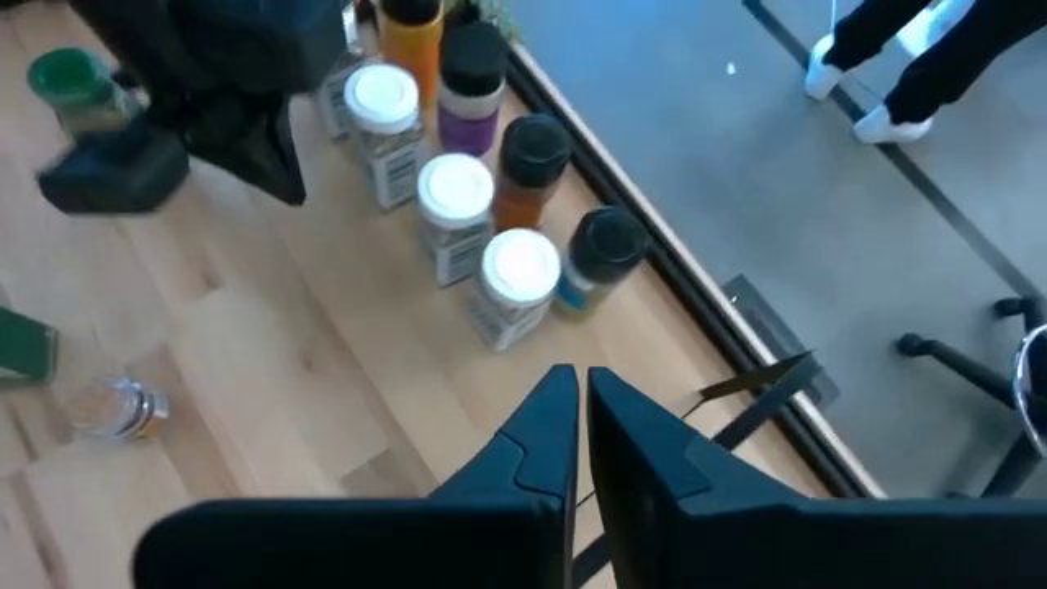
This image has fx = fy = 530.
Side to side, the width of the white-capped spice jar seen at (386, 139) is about 4.7 centimetres.
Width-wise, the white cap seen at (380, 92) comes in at 4.4 centimetres.
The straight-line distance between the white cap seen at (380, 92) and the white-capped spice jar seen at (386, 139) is 2.9 centimetres.
